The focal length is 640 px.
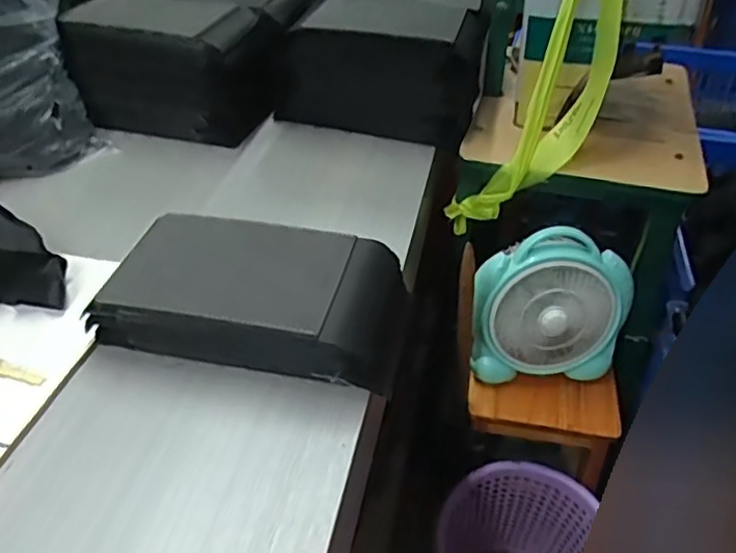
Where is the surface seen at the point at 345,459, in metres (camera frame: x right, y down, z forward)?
(-0.019, 0.155, 0.544)

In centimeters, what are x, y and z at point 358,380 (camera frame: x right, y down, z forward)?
(-0.9, 9.5, 58.7)

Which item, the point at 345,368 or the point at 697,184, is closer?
the point at 345,368

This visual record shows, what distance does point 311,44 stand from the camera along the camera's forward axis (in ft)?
2.846

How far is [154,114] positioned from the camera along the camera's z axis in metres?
0.951

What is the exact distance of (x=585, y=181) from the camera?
897 mm

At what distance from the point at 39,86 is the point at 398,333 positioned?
0.609m

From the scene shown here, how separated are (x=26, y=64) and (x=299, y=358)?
0.576 metres

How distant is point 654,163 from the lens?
35.64 inches

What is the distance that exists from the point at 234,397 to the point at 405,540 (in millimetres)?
594

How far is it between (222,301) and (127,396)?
0.132 metres

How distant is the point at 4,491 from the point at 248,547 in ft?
0.690

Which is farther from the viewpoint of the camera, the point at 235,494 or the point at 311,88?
the point at 311,88

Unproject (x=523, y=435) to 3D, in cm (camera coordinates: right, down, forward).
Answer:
(23.6, 24.0, 97.4)

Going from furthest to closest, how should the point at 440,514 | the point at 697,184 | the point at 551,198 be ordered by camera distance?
the point at 440,514 > the point at 551,198 > the point at 697,184

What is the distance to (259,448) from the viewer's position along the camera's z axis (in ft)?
1.822

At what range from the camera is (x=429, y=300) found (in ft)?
3.362

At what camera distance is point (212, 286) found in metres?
0.578

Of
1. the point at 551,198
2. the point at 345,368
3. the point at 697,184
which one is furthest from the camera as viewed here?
the point at 551,198

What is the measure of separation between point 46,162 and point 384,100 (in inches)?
18.81

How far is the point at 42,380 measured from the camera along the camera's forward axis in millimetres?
600

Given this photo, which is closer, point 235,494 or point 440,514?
point 235,494

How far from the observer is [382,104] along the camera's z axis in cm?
91.0
